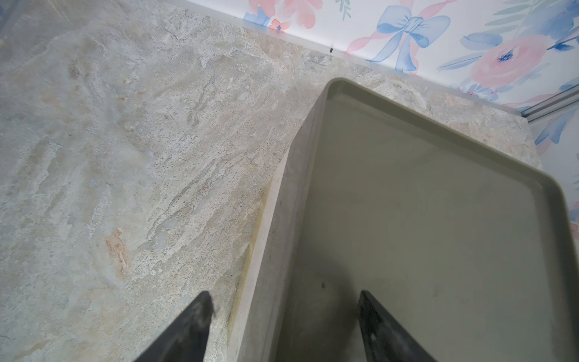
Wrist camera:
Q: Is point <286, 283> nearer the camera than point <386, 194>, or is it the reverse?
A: Point <286, 283> is nearer the lens.
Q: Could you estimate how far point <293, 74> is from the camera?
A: Estimated at 384 mm.
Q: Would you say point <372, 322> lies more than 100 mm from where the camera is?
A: Nope.
